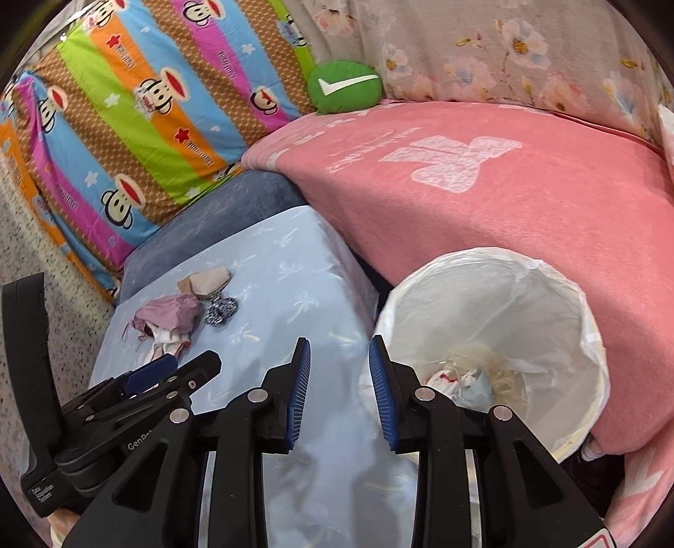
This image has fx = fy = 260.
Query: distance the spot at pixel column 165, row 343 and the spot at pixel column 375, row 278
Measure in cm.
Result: 46.9 cm
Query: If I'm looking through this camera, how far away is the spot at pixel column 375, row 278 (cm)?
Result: 62.1 cm
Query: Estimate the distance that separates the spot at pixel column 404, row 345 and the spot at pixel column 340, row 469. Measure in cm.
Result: 16.8 cm
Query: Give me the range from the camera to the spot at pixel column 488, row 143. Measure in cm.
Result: 41.1 cm
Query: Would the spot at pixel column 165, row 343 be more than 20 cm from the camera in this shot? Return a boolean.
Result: true
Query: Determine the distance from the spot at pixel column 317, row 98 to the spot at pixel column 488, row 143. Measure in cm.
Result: 93.7 cm
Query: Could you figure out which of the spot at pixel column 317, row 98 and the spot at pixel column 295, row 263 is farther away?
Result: the spot at pixel column 317, row 98
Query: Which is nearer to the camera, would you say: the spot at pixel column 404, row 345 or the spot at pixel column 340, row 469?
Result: the spot at pixel column 340, row 469
